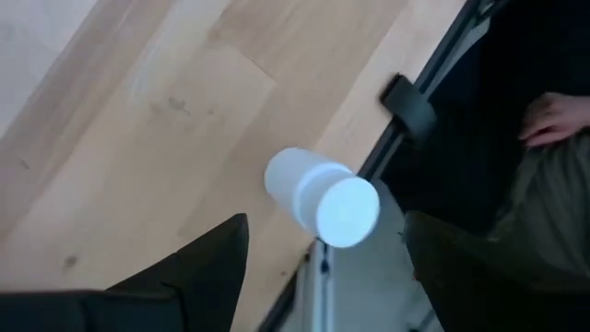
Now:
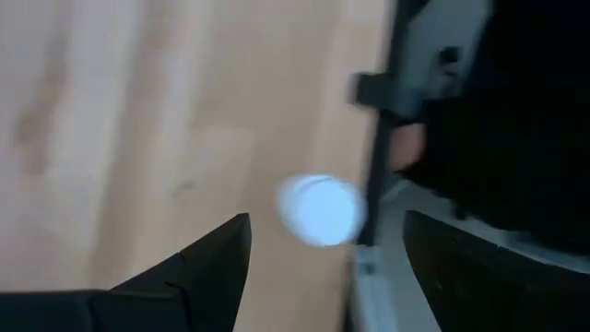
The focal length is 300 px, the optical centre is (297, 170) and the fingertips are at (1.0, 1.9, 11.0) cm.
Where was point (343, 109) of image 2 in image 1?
[369, 99]
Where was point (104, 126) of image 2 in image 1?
out of view
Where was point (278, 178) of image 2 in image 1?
[282, 145]
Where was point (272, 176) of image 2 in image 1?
[275, 140]
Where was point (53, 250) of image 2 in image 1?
out of view
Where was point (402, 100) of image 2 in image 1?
[417, 118]
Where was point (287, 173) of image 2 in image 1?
[291, 143]
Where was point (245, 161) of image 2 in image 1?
[255, 111]
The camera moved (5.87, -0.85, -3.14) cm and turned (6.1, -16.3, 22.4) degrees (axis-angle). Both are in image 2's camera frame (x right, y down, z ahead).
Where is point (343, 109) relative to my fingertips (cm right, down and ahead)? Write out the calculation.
Same point in image 1: (369, 99)
Lens distortion: small
Corrected for the turn = (369, 99) rotated by (-6.1, 16.3, -22.4) degrees = (433, 85)
Disparity in x = 433 - 343 = 90 px
Pixels from centre = 433 - 297 = 136 px
Depth = (focal length * move right - pixels from centre * move ahead) / disparity = (300 * 5.87 - 136 * (-3.14)) / 90 = (1761 - (-427.04)) / 90 = 2188.04 / 90 = 24.3 cm
Right of the camera = (x - centre x) * depth / focal length = (343 - 297) * 24.3 / 300 = 3.7 cm
Down from the camera = (y - centre y) * depth / focal length = (109 - 170) * 24.3 / 300 = -4.9 cm
From the fingertips = (right, down, depth) - fingertips = (3.7, -4.9, 24.3) - (1.0, 1.9, 11.0) = (2.7, -6.8, 13.3) cm
Between the fingers? no
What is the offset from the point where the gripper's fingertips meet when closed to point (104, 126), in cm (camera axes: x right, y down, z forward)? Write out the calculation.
Same point in image 1: out of view, so can't triangulate
Estimated depth: about 21.2 cm
Right of the camera: about -13.8 cm
Down from the camera: about -3.1 cm
From the fingertips = (right, down, depth) - fingertips = (-13.8, -3.1, 21.2) - (1.0, 1.9, 11.0) = (-14.8, -5.0, 10.2) cm
Between the fingers? no
